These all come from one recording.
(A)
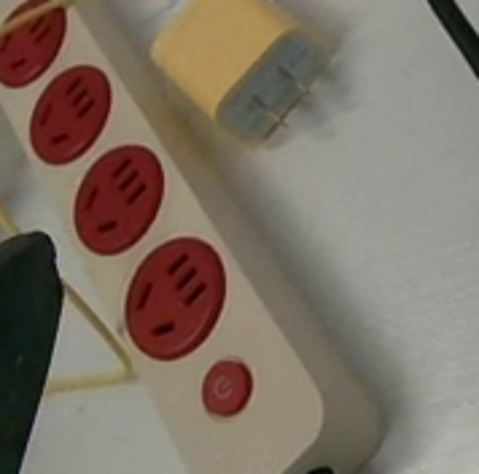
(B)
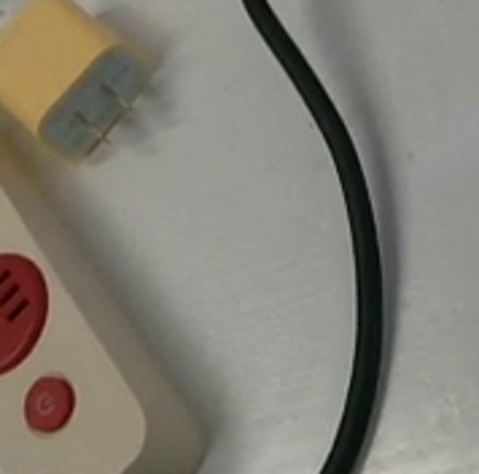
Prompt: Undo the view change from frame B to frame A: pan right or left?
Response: right

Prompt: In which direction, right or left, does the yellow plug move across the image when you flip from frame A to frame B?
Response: left

